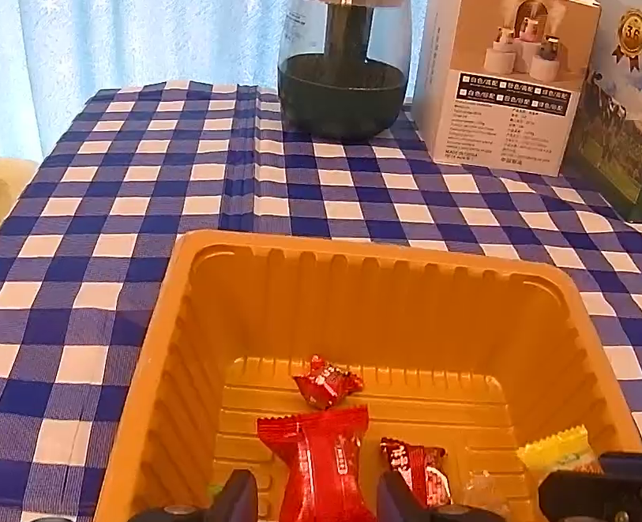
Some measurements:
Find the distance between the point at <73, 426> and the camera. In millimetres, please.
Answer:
It's roughly 267 mm from the lens.
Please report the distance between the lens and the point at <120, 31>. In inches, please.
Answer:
Approximately 33.0 in.
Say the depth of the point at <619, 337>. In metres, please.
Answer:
About 0.362 m from the camera.
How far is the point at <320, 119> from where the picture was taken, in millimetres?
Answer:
Estimated at 545 mm.
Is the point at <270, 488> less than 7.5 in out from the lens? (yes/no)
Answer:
no
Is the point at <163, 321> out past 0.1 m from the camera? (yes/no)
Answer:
yes
